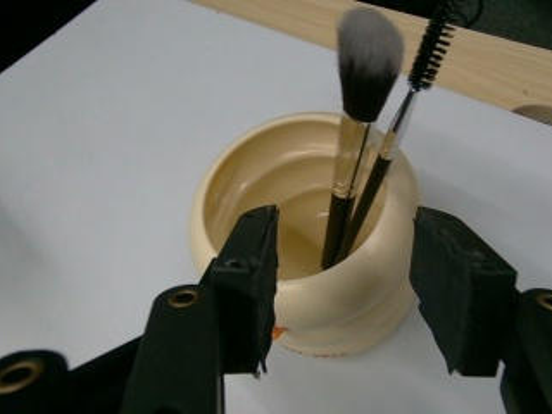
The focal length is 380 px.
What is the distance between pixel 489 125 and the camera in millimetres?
253

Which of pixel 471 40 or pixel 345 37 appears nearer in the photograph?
pixel 345 37

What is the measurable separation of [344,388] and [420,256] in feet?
0.46

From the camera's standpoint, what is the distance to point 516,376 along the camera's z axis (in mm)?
63

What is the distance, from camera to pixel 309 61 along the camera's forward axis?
34.2cm

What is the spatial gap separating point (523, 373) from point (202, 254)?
0.12m

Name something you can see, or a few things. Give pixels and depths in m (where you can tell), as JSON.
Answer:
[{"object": "thin spoolie brush", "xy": [425, 43]}, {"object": "cream ribbed cup", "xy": [349, 302], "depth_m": 0.136}, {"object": "fluffy makeup brush", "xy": [366, 78], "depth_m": 0.118}]

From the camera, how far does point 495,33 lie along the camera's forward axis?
1199 mm

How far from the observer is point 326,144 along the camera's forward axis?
0.19 meters

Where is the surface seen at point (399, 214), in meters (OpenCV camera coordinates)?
(0.047, 0.003, 0.138)

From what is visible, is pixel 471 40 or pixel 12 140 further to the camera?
pixel 12 140

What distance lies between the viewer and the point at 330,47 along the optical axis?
14.80 inches

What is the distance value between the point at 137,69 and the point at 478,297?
1.415 feet

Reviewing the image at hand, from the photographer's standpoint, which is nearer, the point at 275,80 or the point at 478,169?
the point at 478,169

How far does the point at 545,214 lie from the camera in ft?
0.69

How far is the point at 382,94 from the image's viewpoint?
0.401 ft

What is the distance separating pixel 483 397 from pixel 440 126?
7.01 inches

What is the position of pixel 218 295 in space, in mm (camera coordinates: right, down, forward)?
(-11, 17, 73)
